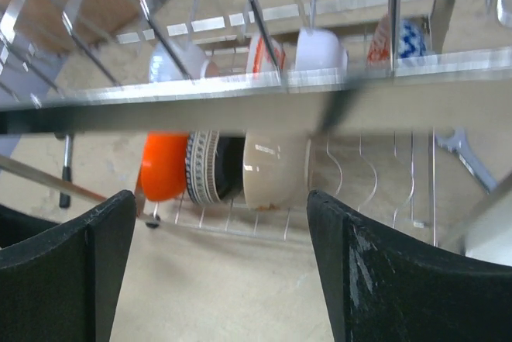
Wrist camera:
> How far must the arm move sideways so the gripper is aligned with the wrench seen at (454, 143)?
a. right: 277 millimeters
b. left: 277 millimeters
a
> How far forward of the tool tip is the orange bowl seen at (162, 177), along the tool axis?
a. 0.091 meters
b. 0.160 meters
b
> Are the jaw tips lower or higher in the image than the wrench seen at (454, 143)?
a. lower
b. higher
a
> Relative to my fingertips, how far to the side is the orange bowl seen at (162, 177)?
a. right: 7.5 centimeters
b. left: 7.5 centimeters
b
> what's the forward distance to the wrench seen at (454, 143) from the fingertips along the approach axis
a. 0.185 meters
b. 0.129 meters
a
